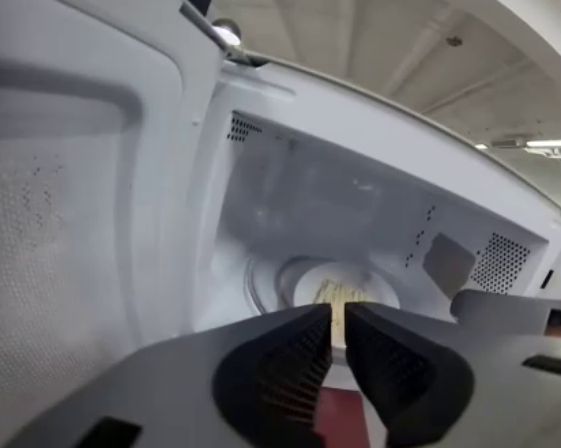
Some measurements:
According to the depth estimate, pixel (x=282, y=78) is 96 mm from the camera.
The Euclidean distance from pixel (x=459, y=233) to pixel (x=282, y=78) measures 291 mm.
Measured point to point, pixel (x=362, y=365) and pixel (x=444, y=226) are 283 mm apart.
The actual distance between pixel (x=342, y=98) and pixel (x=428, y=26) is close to 3156 mm.
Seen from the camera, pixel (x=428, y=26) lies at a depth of 1390 mm.
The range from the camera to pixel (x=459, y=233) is 216 mm.
